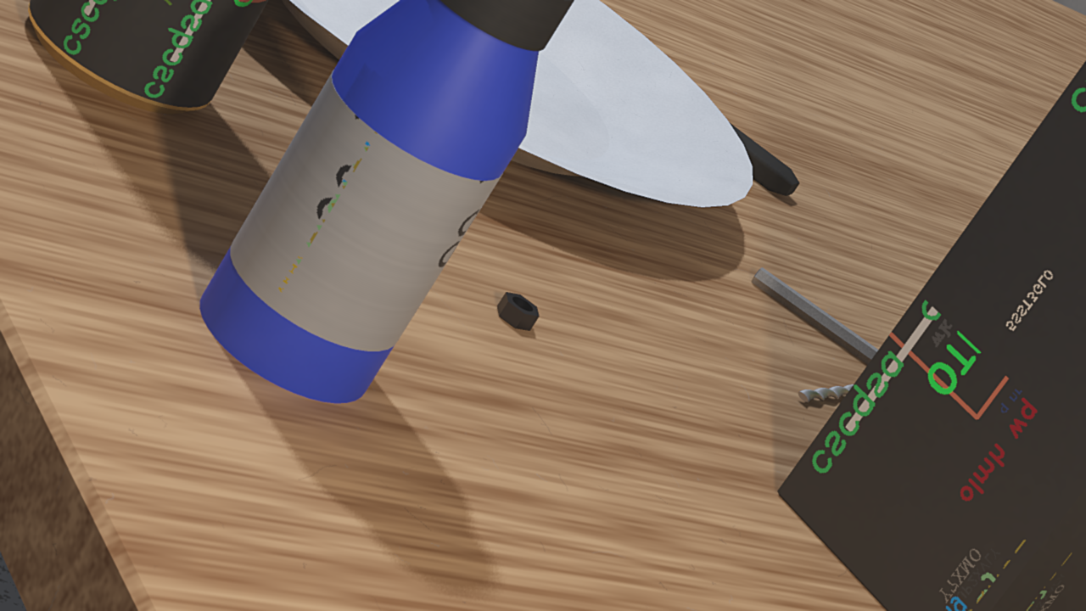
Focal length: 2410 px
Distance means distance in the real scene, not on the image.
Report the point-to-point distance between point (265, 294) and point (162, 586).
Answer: About 4.0 inches.
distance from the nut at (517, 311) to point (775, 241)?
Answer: About 8.3 inches.
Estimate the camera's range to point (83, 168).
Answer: About 22.4 inches.
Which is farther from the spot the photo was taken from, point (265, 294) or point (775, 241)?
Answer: Point (775, 241).
